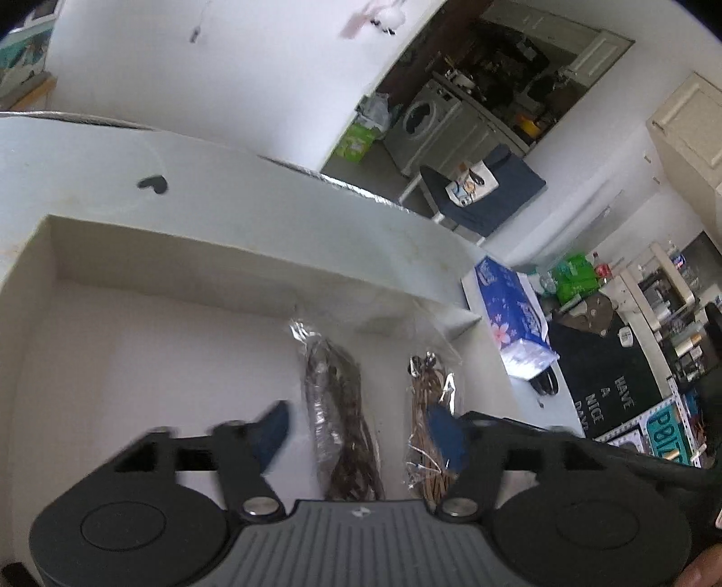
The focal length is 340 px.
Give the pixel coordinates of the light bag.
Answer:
[429, 407]

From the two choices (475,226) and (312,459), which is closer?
(312,459)

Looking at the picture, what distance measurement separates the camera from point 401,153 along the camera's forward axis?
8.326 ft

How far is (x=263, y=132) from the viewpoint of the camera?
97.1 centimetres

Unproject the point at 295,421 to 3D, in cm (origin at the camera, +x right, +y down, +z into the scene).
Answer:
(-3.7, 5.2, 18.4)

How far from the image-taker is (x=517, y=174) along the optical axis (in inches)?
51.31

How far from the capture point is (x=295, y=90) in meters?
0.86

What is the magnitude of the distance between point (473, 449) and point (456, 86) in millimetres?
2884

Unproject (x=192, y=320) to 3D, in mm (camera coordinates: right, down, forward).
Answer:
(-98, -5, 181)

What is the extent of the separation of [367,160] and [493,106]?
3.877ft

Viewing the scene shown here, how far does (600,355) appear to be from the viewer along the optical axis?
1182mm

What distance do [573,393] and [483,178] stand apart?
40.78 inches

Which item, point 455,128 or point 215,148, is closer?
point 215,148

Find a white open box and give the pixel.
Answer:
[226,244]

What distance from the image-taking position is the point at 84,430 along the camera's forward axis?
11.5 centimetres

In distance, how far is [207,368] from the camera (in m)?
0.17

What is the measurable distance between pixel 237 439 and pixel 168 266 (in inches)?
4.62

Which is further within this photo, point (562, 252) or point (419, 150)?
point (419, 150)

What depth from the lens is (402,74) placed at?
240.6 centimetres
